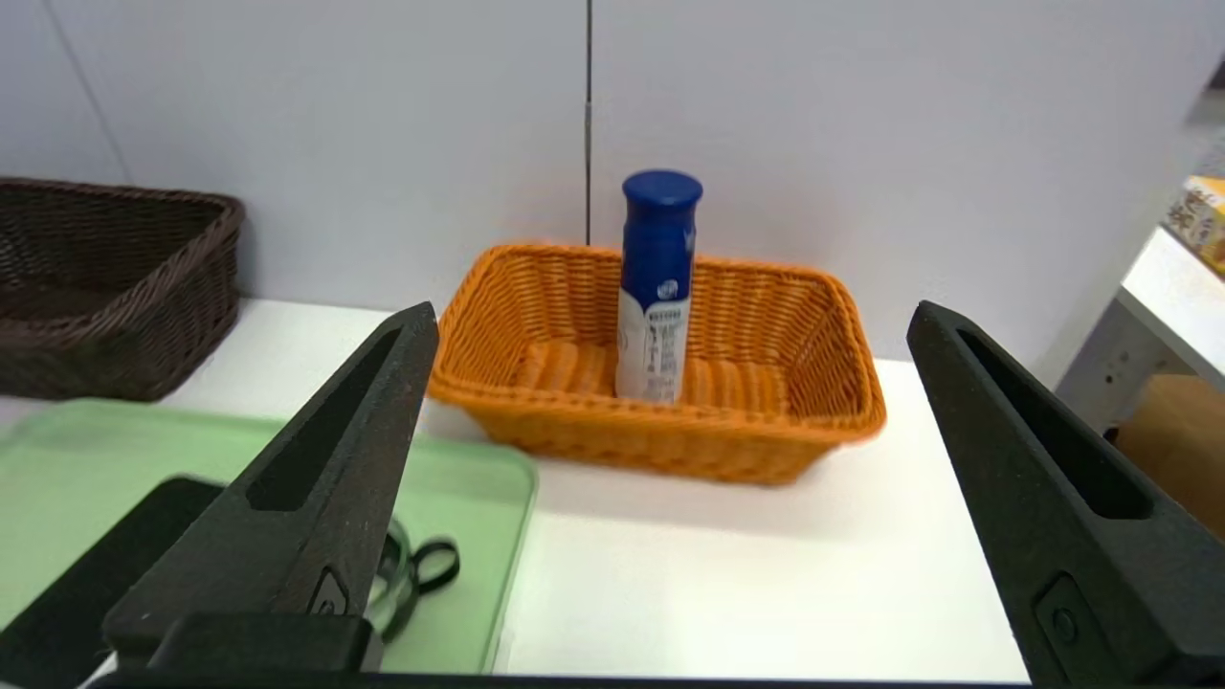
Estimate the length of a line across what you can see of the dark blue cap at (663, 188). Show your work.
Real size ≈ 4.7 cm
Endpoints: (623, 184), (701, 193)
Size in pixels = √((701 - 623)² + (193 - 184)²) = 79 px
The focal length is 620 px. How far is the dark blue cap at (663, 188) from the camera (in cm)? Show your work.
Depth = focal length × real size / size in pixels = 620 × 4.7 / 79 = 36.9 cm
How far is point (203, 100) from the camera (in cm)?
49.0
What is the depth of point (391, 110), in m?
0.477
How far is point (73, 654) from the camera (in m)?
0.301
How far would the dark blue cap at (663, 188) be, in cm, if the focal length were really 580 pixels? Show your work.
Depth = focal length × real size / size in pixels = 580 × 4.7 / 79 = 34.5 cm
